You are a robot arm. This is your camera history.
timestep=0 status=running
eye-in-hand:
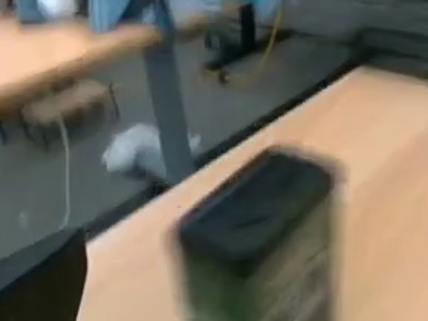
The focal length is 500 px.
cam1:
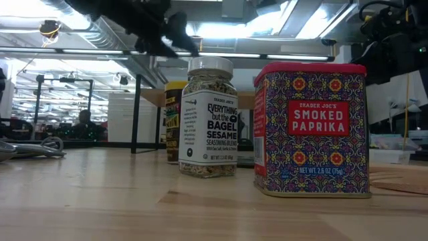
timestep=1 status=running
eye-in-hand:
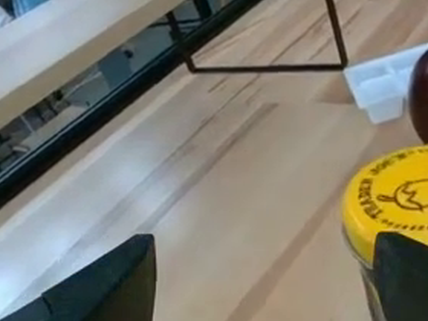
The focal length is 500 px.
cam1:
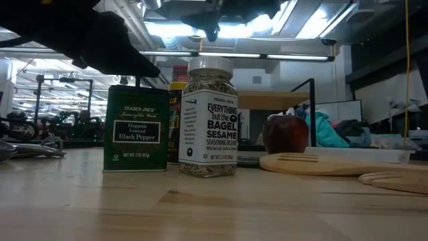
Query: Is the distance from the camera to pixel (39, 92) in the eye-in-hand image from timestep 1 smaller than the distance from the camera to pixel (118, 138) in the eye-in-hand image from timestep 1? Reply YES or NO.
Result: YES
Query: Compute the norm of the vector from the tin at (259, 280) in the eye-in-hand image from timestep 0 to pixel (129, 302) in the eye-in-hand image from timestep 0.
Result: I'd say 4.7 inches.
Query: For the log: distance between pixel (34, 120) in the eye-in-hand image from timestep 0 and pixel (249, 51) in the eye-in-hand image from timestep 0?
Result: 50.9 inches
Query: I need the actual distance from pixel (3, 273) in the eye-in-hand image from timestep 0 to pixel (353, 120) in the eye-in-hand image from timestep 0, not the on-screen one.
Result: Close to 12.4 inches.
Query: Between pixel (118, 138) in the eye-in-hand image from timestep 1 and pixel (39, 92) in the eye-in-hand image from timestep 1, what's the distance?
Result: Around 10.7 inches.
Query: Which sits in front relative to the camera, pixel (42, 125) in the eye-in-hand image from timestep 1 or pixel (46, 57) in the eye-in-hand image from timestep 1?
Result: Pixel (46, 57) in the eye-in-hand image from timestep 1 is in front.
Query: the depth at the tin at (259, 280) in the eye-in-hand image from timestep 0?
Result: 5.9 inches.
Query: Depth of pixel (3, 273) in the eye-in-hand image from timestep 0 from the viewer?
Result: It's roughly 3.2 inches from the lens.
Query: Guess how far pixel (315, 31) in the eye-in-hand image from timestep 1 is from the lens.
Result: It's about 22.7 inches away.
